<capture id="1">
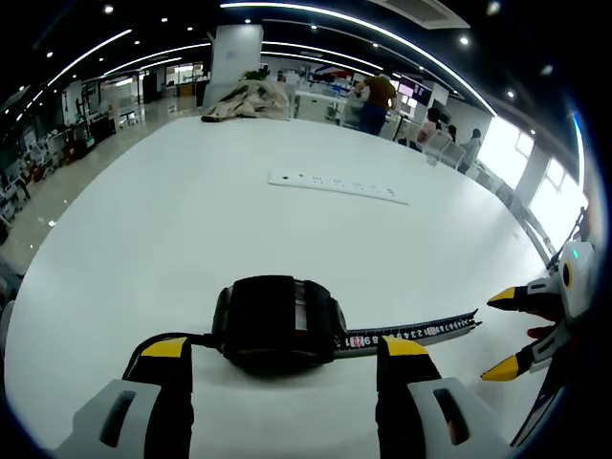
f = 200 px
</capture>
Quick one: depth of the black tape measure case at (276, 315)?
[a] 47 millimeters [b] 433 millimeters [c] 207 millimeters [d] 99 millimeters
d
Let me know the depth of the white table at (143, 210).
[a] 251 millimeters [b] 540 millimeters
a
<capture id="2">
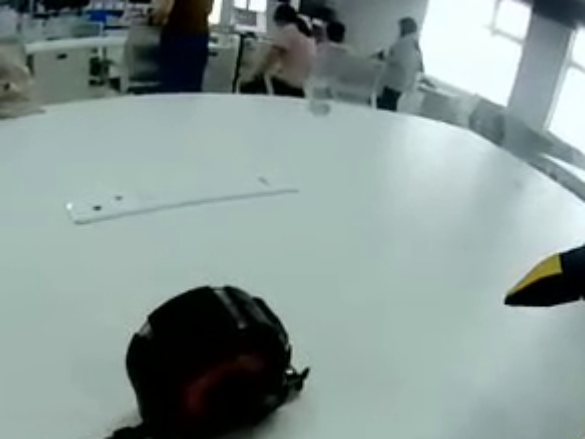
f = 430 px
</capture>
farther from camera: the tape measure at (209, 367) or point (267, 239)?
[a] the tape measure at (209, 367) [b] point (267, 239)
b
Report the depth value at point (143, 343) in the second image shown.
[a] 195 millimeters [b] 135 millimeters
a
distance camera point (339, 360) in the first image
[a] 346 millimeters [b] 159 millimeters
b
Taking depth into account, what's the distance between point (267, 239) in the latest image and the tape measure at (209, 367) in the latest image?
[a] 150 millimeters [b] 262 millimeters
b
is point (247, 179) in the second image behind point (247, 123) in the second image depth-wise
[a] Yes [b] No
b
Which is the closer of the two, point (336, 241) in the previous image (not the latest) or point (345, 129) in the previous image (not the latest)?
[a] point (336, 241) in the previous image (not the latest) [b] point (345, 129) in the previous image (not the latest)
a
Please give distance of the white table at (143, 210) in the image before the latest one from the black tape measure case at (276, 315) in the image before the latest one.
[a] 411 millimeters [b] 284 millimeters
b
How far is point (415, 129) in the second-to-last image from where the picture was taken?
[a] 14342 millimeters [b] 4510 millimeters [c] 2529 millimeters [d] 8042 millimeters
c
